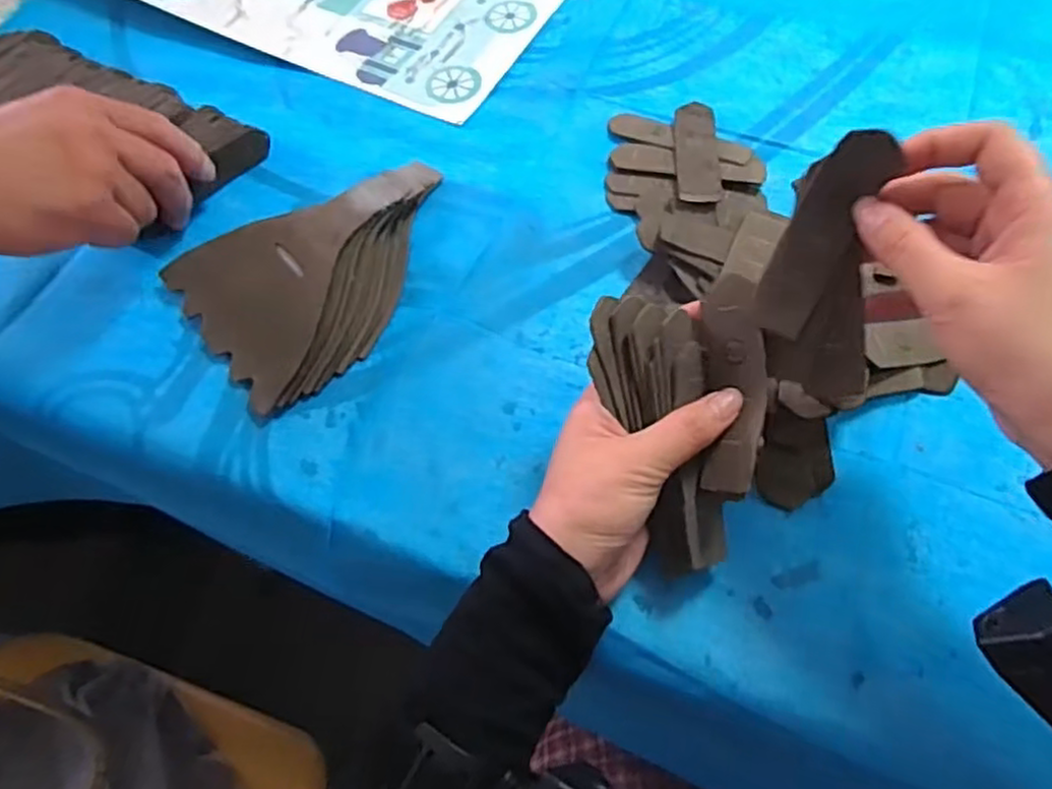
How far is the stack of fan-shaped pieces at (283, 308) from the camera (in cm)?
43.1
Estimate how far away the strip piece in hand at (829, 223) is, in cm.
30.3
